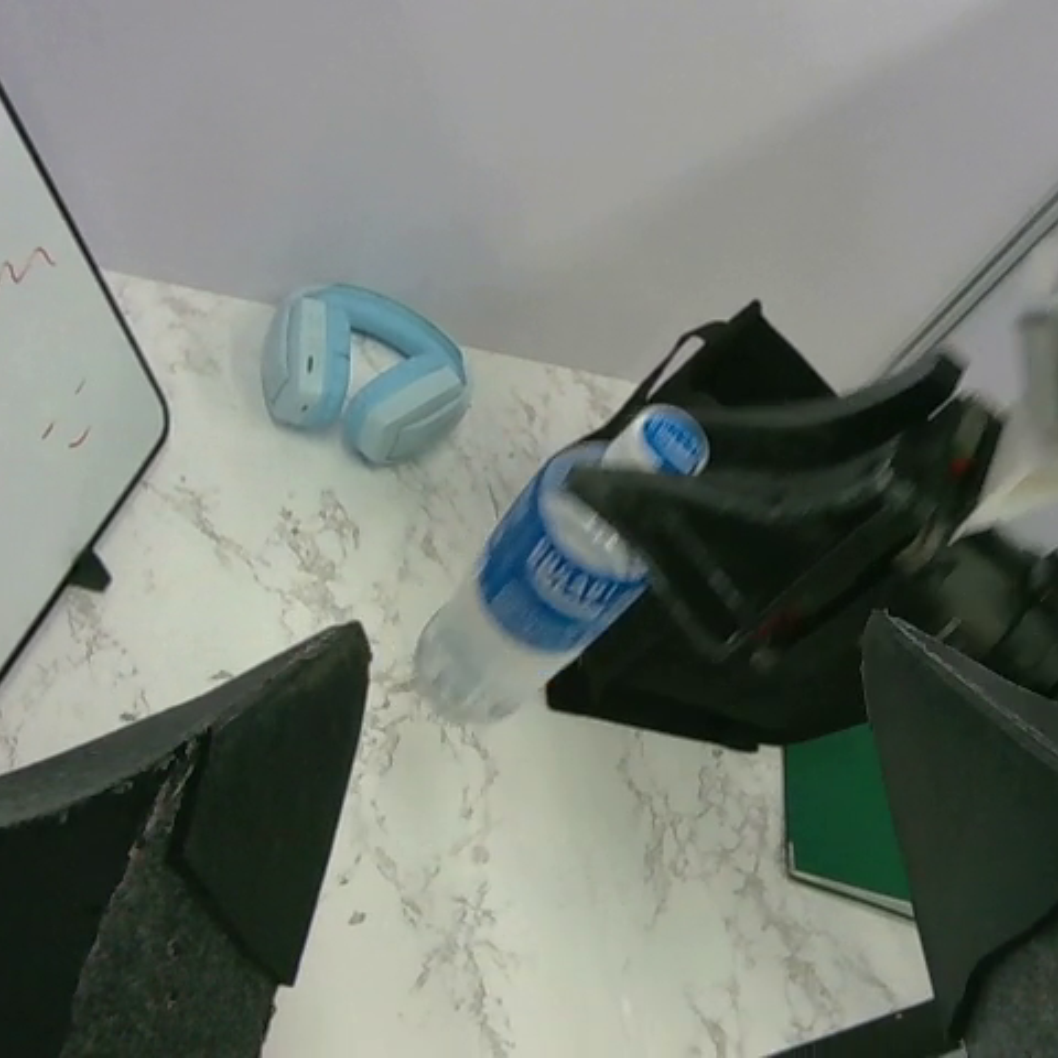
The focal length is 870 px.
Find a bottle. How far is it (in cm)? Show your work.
Pixel: (556, 574)
Opposite edges: (504, 519), (624, 609)
Apparent size = √((624 - 504)² + (609 - 519)²) = 150 px
Actual size ≈ 5.9 cm
Depth = focal length · actual size / apparent size = 870 · 5.9 / 150 = 34.2 cm
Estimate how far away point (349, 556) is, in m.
0.691
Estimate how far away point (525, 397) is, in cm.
92.9
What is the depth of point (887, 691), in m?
0.134
